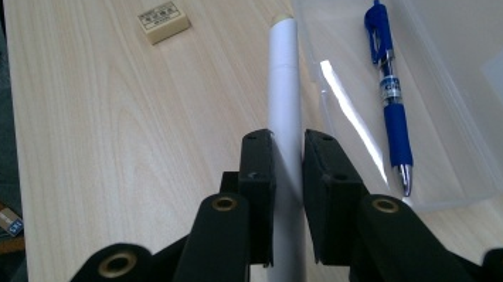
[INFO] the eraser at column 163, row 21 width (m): 0.032
